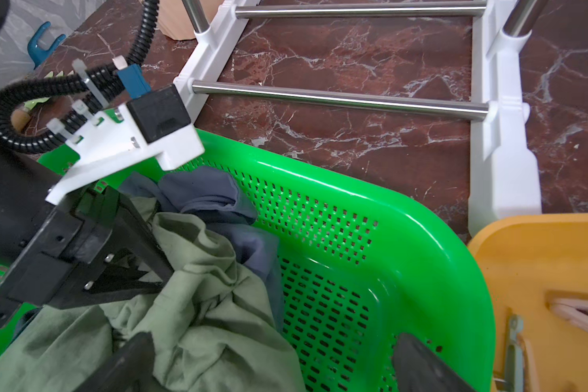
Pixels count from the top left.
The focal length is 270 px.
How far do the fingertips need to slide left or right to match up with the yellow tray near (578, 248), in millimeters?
225 mm to the right.
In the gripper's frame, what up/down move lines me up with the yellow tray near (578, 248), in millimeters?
34 mm down.
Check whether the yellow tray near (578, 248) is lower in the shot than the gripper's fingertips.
No.
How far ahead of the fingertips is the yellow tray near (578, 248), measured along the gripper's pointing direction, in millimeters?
98 mm.
